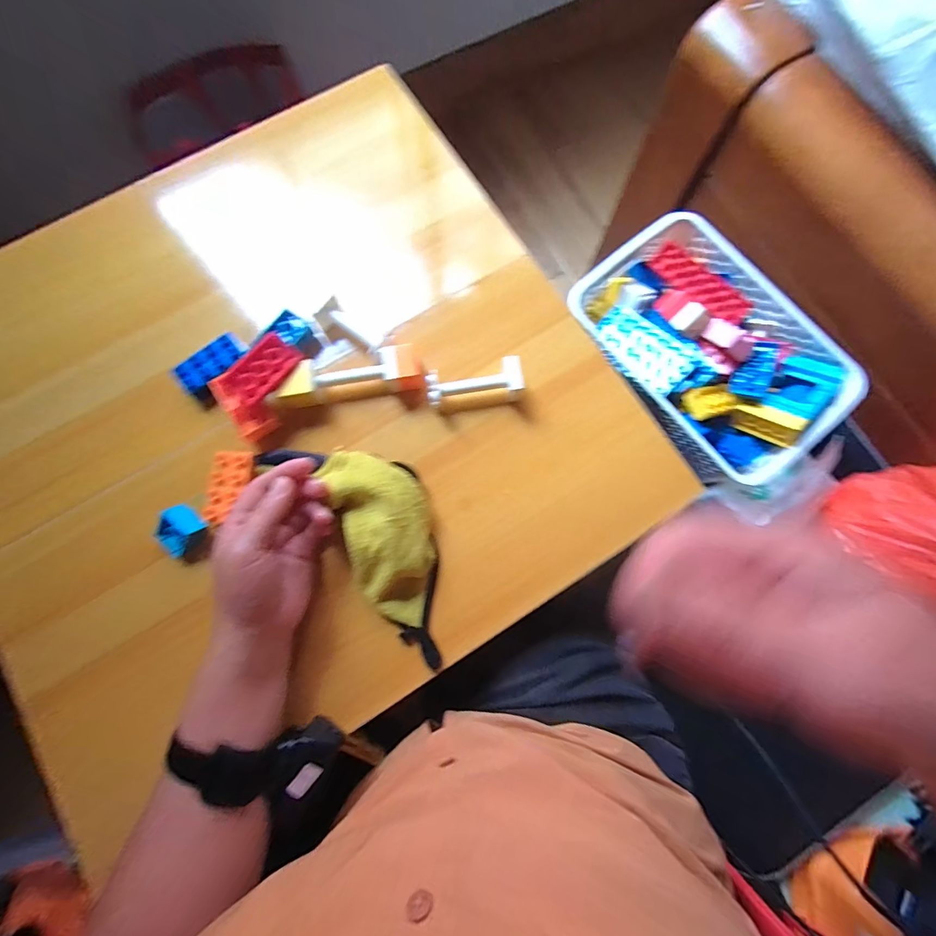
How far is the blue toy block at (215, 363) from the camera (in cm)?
39.8
